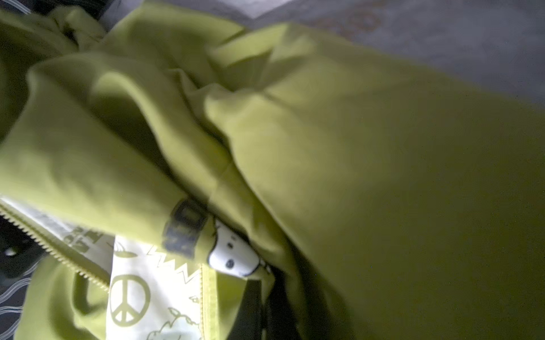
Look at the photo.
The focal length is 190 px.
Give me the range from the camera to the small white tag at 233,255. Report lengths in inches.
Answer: Somewhere near 3.1 inches.
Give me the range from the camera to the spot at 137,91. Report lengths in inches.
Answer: Somewhere near 3.2 inches.
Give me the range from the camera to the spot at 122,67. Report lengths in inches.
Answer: Somewhere near 3.3 inches.
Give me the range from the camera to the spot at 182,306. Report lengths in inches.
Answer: Somewhere near 4.3 inches.
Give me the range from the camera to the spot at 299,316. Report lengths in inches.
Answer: Somewhere near 3.1 inches.
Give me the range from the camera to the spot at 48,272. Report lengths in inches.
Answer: Somewhere near 6.1 inches.
